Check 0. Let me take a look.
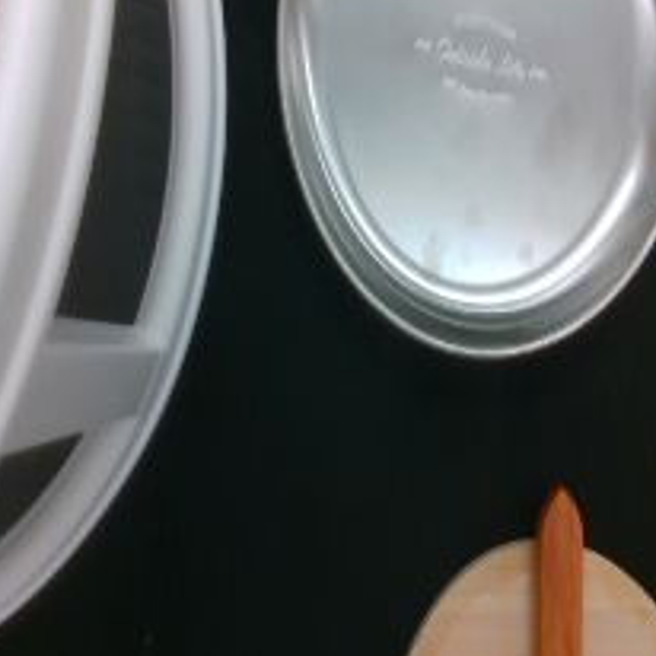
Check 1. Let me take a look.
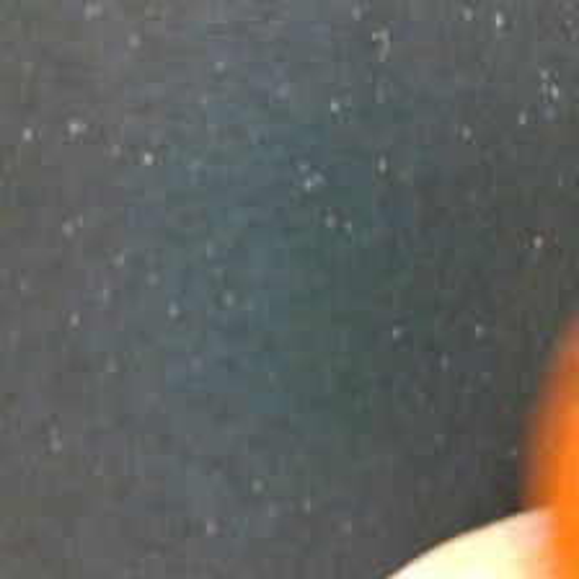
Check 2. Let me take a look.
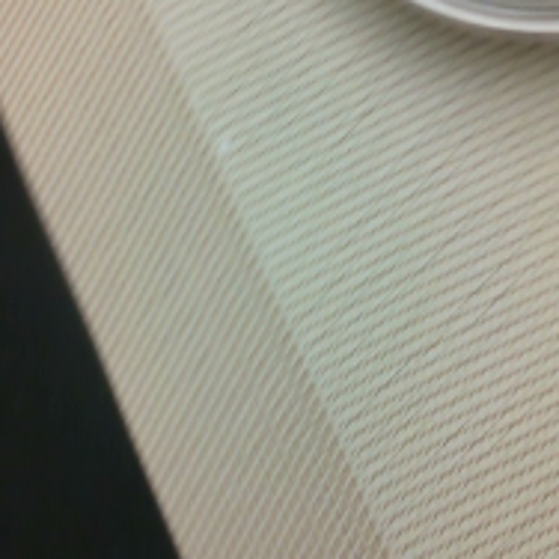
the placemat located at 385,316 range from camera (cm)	18.2
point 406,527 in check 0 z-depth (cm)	31.9
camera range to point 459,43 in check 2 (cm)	18.8
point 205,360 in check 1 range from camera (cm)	7.6
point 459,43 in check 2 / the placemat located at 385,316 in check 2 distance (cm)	5.1
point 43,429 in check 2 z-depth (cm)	18.8
